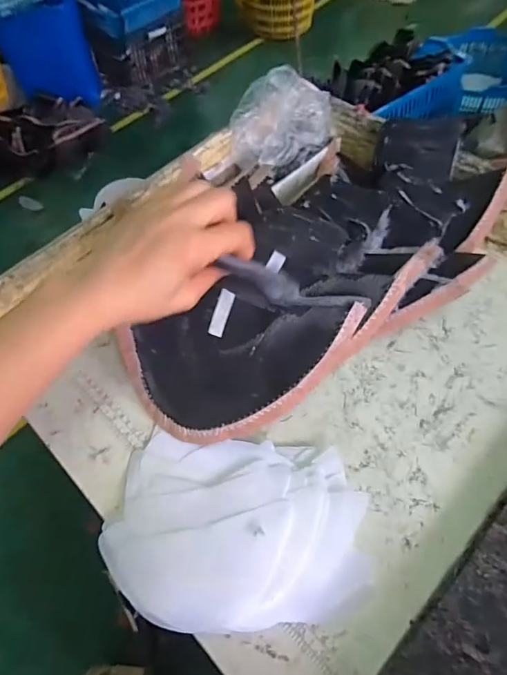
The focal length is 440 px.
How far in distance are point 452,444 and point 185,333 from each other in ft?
0.907

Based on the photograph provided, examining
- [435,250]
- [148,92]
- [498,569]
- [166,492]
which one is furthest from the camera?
[148,92]

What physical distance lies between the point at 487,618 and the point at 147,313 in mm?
332

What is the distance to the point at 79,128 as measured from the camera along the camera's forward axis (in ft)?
6.318

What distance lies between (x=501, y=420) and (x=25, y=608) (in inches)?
46.68

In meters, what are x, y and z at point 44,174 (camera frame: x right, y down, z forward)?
(-0.923, -0.721, 1.950)

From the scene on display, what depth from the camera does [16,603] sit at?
42.47 inches

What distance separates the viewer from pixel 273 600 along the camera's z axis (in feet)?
1.106

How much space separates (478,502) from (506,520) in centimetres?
2.8

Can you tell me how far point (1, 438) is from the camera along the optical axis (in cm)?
28.8

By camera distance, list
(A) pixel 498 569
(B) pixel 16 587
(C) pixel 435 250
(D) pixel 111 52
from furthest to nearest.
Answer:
(D) pixel 111 52 → (B) pixel 16 587 → (C) pixel 435 250 → (A) pixel 498 569

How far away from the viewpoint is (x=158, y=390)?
1.456 feet

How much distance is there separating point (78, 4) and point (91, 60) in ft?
0.761

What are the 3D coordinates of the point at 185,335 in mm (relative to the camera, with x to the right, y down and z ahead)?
(-67, -2, 435)

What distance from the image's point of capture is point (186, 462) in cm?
41.8

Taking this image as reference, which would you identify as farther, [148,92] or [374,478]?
[148,92]

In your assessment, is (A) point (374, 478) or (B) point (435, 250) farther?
(B) point (435, 250)

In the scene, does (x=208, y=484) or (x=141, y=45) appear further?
(x=141, y=45)

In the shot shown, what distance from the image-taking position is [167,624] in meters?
0.335

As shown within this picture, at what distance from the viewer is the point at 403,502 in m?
0.394

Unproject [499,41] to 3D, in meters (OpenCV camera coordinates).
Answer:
(1.084, -1.307, 1.950)

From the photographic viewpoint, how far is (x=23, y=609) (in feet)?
3.545

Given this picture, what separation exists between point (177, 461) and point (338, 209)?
0.326 metres
